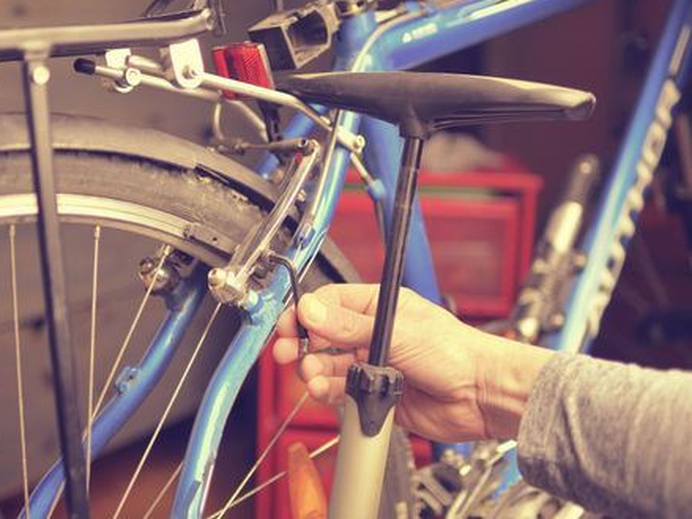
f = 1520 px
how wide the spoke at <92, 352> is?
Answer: 2 millimetres.
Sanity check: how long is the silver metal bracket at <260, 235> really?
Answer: 110 millimetres.
